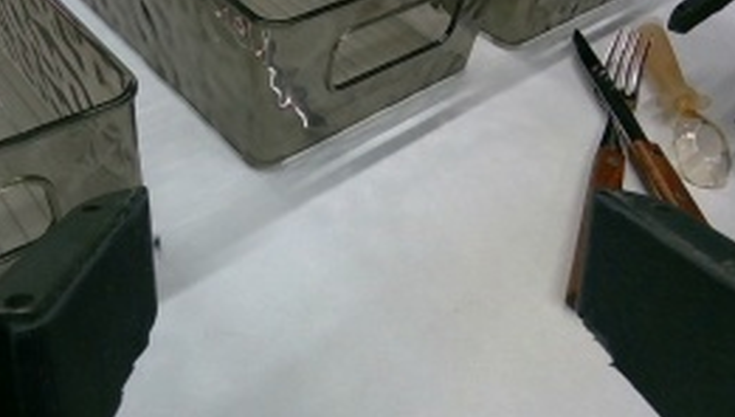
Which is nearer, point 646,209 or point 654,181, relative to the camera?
point 646,209

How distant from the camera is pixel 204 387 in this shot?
202 mm

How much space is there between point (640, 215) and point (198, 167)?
211 millimetres

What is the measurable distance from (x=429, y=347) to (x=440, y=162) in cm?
10.0

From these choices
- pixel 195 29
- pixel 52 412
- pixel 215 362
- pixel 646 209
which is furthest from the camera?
pixel 195 29

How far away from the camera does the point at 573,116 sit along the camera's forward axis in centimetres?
33.5

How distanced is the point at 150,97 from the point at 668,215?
0.840 feet

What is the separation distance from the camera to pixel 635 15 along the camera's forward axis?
1.390 ft

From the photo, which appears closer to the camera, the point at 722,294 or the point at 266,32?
the point at 722,294

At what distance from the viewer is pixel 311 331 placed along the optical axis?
0.730 feet

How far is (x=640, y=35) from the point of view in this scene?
0.38 metres

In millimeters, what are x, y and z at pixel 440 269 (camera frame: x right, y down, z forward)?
(29, 24, 252)

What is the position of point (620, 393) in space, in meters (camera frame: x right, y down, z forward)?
(0.090, 0.066, 0.229)

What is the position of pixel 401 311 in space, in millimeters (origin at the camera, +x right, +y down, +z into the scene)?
(12, 39, 235)

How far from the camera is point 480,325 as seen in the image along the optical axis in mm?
237

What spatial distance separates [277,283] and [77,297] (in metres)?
0.17

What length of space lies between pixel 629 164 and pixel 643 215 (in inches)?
9.58

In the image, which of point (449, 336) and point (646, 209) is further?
point (449, 336)

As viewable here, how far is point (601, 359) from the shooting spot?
237 millimetres

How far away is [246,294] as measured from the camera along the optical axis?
22.8cm

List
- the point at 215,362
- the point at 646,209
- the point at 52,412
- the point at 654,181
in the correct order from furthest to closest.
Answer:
the point at 654,181 → the point at 215,362 → the point at 646,209 → the point at 52,412

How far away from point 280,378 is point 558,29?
0.29m

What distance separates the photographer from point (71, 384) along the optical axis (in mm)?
68
